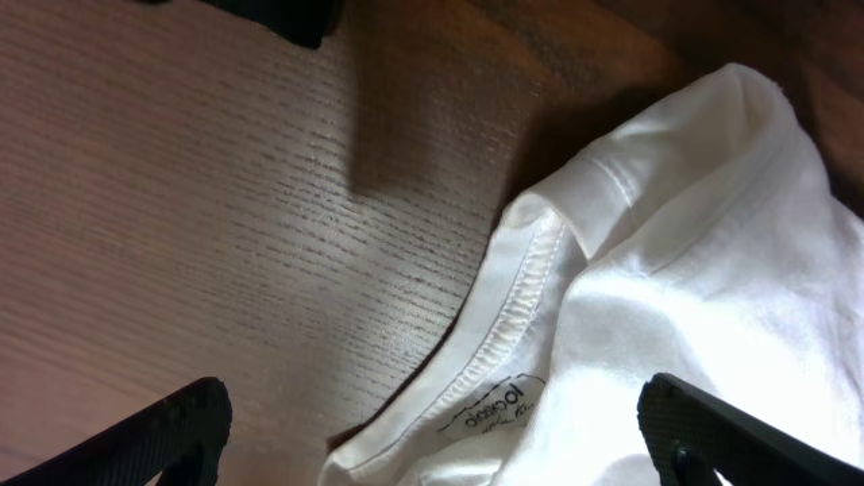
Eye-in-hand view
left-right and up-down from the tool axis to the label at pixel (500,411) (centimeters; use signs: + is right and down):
(3, 6)
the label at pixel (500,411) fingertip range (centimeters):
9
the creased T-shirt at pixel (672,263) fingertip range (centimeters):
7
